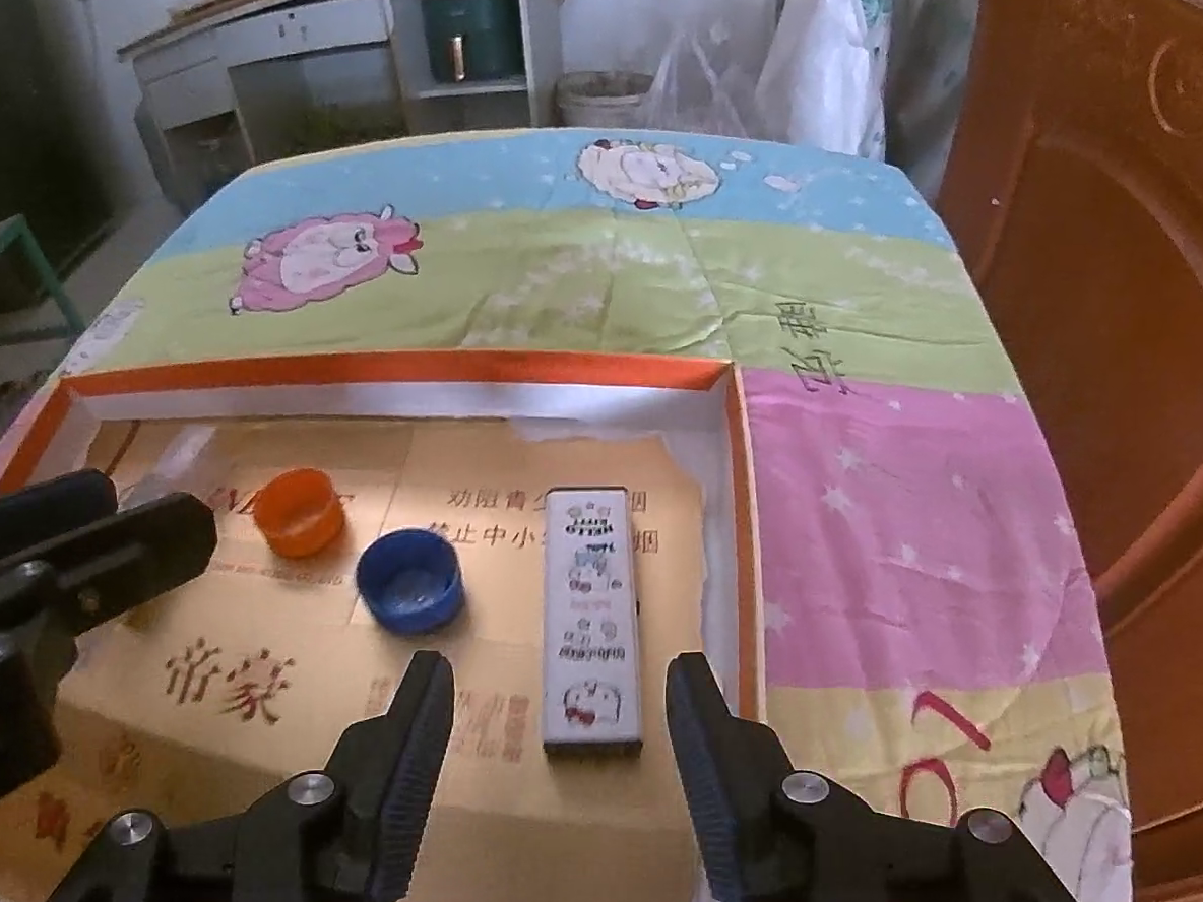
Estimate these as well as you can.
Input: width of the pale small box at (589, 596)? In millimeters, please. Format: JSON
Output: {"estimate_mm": 24}
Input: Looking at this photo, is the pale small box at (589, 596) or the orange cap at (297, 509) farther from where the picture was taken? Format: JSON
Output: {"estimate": "orange cap"}
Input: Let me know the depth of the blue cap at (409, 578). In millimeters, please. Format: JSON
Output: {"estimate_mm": 179}
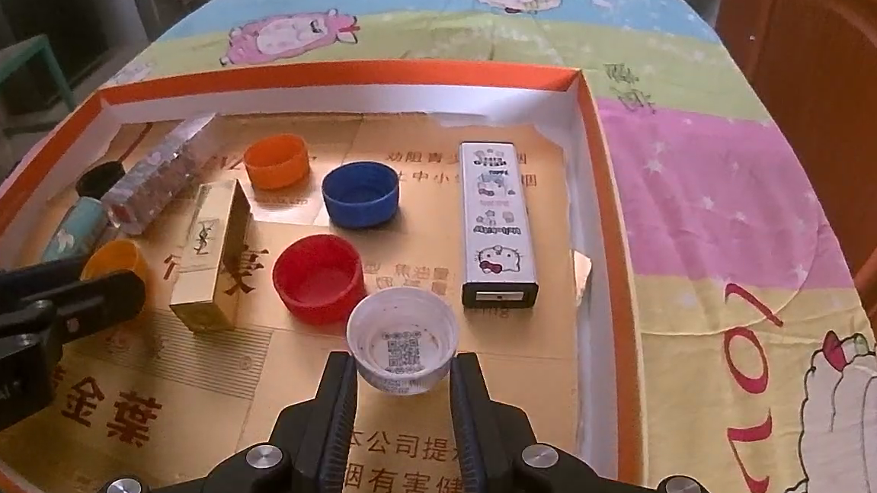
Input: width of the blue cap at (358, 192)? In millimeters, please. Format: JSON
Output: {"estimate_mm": 29}
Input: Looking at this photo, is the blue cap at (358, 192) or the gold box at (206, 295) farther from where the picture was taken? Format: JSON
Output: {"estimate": "blue cap"}
